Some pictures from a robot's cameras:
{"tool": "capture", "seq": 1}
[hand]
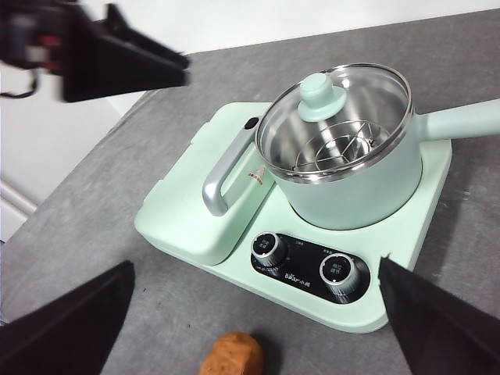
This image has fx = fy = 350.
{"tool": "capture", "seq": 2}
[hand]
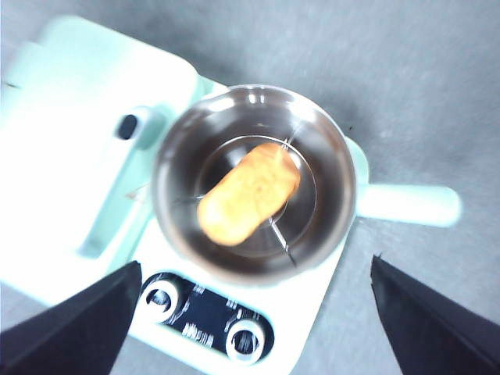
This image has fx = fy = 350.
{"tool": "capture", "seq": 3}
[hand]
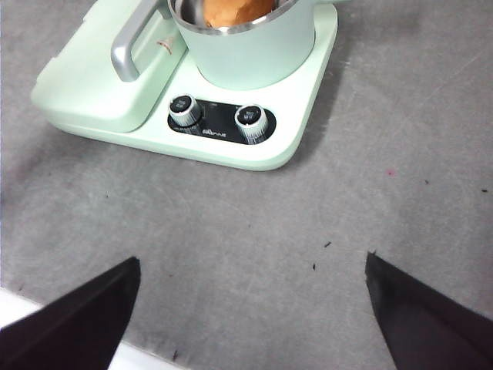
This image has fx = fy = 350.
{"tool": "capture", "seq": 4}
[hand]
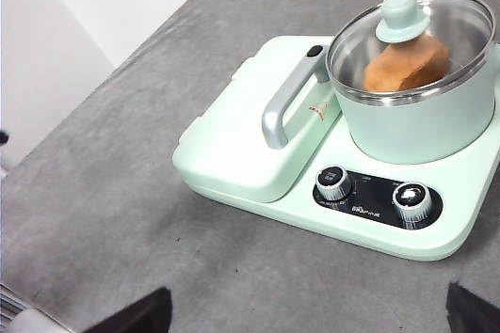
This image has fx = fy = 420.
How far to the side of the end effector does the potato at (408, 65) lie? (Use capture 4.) right by 9 cm
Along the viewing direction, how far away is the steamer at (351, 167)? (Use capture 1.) 30 cm
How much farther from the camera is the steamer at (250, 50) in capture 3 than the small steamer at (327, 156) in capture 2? 10 cm
